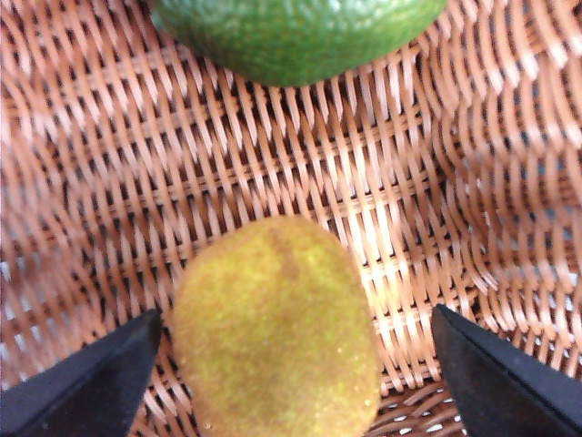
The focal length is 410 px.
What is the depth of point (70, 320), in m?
0.14
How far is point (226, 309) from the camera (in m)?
0.10
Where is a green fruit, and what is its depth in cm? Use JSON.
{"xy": [296, 31], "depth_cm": 10.3}
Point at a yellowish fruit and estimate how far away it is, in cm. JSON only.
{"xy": [277, 329], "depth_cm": 9.9}
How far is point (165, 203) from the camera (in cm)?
14.7
